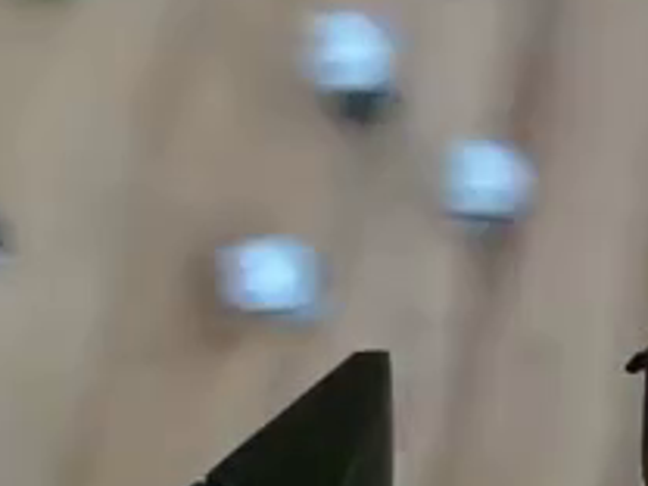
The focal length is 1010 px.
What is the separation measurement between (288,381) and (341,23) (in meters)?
0.095

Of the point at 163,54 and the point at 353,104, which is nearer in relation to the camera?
the point at 353,104

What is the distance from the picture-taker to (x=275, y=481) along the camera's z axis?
76 mm

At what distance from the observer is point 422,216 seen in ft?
0.910

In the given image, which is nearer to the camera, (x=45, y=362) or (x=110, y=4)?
(x=45, y=362)

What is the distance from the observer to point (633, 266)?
0.266 meters

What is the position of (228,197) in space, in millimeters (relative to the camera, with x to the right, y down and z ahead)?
(-26, -13, 287)

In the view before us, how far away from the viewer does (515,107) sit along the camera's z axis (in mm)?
280

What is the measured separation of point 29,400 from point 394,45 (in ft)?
0.460

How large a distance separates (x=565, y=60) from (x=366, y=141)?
6.1cm

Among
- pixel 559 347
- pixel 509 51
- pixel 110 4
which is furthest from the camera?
pixel 110 4

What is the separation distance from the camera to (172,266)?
28.5cm

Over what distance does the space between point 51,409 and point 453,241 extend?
11.7cm

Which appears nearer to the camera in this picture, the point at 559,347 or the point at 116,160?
the point at 559,347

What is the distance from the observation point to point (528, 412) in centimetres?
26.1

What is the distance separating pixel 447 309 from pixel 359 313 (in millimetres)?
23

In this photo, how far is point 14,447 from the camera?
280mm

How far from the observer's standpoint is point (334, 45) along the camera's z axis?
0.811ft

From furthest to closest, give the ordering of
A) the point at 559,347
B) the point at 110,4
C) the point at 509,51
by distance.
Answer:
the point at 110,4, the point at 509,51, the point at 559,347

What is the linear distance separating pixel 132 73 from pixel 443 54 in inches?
3.56

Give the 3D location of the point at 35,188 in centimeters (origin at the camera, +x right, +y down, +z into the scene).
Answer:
(-8.0, -1.6, 29.6)

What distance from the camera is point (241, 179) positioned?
28.7 cm

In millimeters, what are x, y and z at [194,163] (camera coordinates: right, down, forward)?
(-35, -23, 290)
